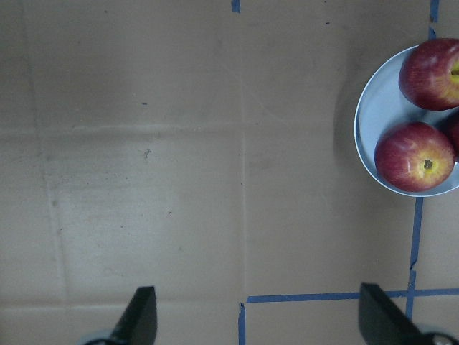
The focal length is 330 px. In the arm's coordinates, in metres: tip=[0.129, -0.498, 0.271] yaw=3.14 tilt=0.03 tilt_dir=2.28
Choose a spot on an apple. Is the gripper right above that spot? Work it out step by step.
Apple: at (429, 72)
Going straight down, the gripper lands at: (237, 190)
Offset right in the picture ≈ 0.200 m
Offset up in the picture ≈ 0.132 m
Picture right, in the arm's axes = (cos(yaw), sin(yaw)) = (cos(3.14), sin(3.14)) = (-1.000, 0.002)
Picture up, in the arm's axes = (-sin(yaw), cos(yaw)) = (-0.002, -1.000)
Move = offset right · picture right + offset up · picture up = 0.200 · (-1.000, 0.002) + 0.132 · (-0.002, -1.000) = (-0.200, -0.132) m
Target = tip + move = (0.129, -0.498) + (-0.200, -0.132) = (-0.071, -0.630) m
Distance to move = √((-0.200)² + (-0.132)²) = 0.240 m
Lined up (within 0.02 m)? 0.240 ≥ 0.02, so no
